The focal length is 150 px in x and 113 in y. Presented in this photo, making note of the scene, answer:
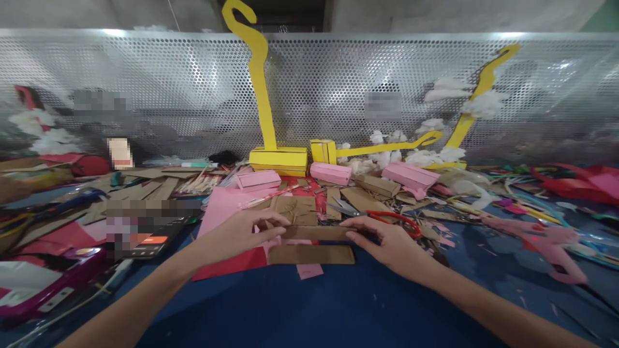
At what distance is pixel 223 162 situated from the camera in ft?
1.904

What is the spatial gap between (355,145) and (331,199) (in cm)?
29.4

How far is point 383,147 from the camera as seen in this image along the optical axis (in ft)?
1.689

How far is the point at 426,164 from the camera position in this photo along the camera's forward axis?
1.587 feet

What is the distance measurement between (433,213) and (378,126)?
37.9cm

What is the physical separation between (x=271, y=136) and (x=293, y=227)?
1.152ft

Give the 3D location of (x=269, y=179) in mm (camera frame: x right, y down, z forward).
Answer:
(-99, 23, 457)

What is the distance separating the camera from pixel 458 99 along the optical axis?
0.453 metres

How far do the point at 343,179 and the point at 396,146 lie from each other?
0.253 m

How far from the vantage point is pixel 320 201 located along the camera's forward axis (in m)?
0.413

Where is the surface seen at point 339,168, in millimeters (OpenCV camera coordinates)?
(105, -17, 439)

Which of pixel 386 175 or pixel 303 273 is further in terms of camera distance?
pixel 386 175

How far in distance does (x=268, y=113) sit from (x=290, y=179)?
0.881 feet

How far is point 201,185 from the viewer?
1.450ft

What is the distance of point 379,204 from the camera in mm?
391

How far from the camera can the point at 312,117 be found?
0.506 m

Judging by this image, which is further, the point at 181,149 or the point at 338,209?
the point at 181,149

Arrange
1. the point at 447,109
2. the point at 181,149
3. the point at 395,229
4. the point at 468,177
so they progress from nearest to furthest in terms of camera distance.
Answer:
the point at 395,229, the point at 468,177, the point at 447,109, the point at 181,149

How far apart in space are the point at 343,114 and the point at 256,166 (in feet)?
1.212

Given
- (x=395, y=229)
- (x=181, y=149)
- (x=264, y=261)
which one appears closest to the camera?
(x=395, y=229)

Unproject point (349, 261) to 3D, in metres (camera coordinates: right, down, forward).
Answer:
(0.080, 0.200, 0.260)

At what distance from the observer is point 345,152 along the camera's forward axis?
0.520 meters

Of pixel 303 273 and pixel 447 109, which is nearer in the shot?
pixel 303 273
